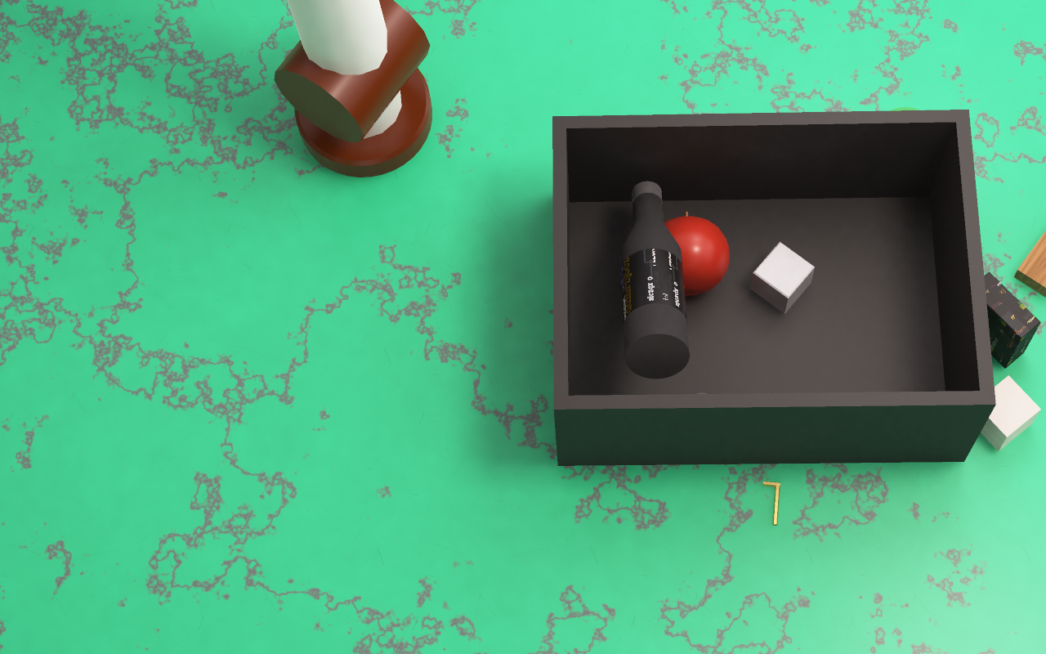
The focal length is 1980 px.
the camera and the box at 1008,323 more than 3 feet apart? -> yes
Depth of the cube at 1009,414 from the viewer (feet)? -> 6.3 feet
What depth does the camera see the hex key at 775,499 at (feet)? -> 6.3 feet
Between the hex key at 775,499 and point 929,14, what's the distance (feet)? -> 1.9 feet
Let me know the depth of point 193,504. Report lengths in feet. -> 6.4 feet
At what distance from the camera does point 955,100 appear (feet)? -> 6.9 feet
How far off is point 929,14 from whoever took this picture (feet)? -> 7.0 feet
